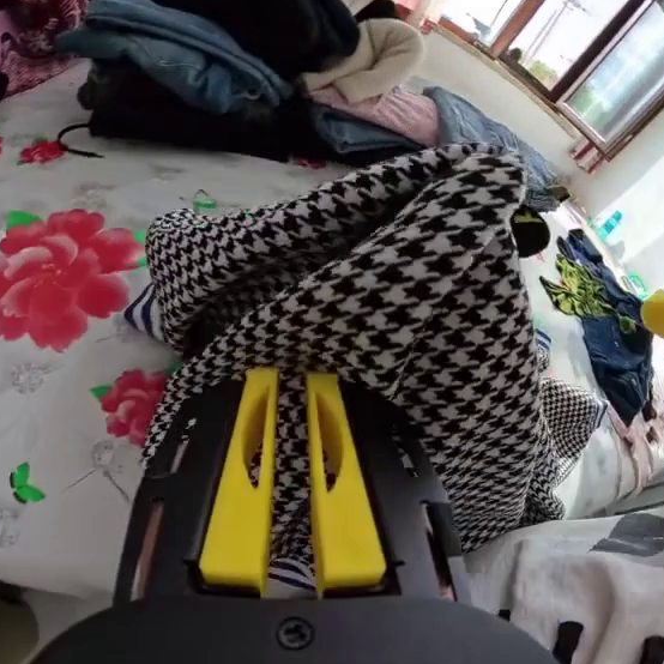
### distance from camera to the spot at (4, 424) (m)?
~0.191 metres

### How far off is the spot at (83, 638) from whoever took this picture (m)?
~0.031 metres

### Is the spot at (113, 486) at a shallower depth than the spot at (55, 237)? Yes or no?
Yes

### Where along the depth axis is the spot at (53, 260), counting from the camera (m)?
~0.287 metres

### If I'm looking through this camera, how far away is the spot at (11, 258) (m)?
~0.265 metres

